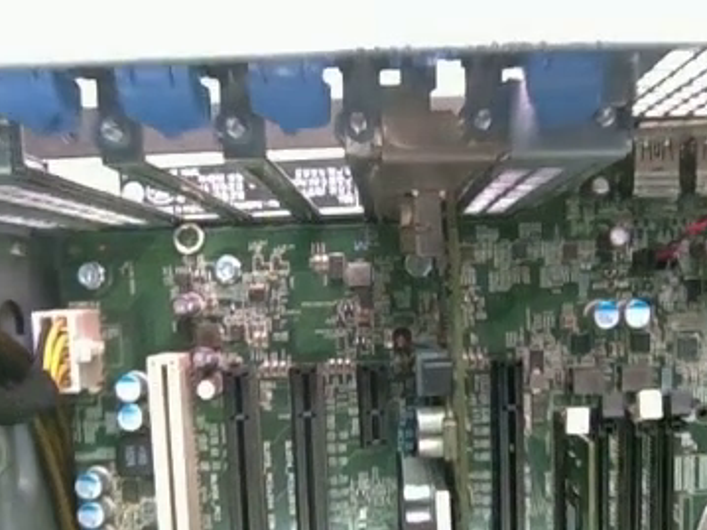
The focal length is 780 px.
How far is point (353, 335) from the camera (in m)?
0.240
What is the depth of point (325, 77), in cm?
11.8
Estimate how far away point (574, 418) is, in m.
0.223
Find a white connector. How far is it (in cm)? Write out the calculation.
Pixel: (71, 359)
Edge pixels: (65, 310), (71, 393)
Size in pixels = sqrt((71 - 65)^2 + (393 - 310)^2) = 83 px
Real size: about 2.3 cm
Depth = focal length * real size / size in pixels = 780 * 2.3 / 83 = 21.6 cm
